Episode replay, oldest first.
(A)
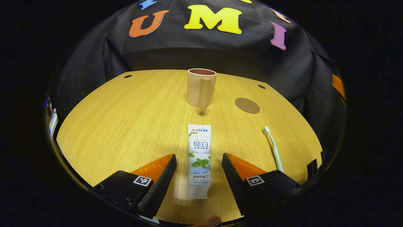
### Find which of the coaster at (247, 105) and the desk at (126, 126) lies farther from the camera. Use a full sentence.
For the coaster at (247, 105) versus the desk at (126, 126), the deeper object is the coaster.

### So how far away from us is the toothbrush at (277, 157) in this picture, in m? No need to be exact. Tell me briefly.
The camera depth at the toothbrush at (277, 157) is 0.14 m.

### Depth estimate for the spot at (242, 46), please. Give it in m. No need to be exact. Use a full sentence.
The camera is separated from the spot at (242, 46) by 0.42 m.

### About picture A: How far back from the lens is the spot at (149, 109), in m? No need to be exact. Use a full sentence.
Along the camera's viewing axis, the spot at (149, 109) is 0.23 m out.

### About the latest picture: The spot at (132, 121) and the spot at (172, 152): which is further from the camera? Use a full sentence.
Comparing the spot at (172, 152) and the spot at (132, 121), the more distant object is the spot at (132, 121).

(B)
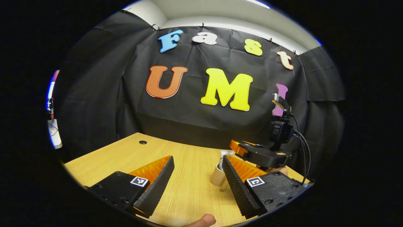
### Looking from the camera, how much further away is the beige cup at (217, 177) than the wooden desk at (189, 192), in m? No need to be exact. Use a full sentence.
The beige cup at (217, 177) sits deeper in the scene than the wooden desk at (189, 192), by 0.05 m.

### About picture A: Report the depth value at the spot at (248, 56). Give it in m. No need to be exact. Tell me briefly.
The camera depth at the spot at (248, 56) is 0.46 m.

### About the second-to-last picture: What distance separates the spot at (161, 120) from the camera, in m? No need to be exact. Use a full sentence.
Seen from the camera, the spot at (161, 120) lies at a depth of 0.21 m.

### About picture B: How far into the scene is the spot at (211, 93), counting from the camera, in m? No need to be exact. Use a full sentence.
From where the picture was taken, the spot at (211, 93) is about 0.64 m away.

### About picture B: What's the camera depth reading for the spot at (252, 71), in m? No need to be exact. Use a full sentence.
The photo places the spot at (252, 71) at a depth of 0.62 m.

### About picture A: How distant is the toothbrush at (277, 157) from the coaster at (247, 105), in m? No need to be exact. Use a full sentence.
The Euclidean distance from the coaster at (247, 105) to the toothbrush at (277, 157) measures 0.20 m.

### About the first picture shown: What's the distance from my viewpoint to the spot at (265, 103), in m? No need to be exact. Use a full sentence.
Looking through the camera, the spot at (265, 103) is about 0.32 m away.

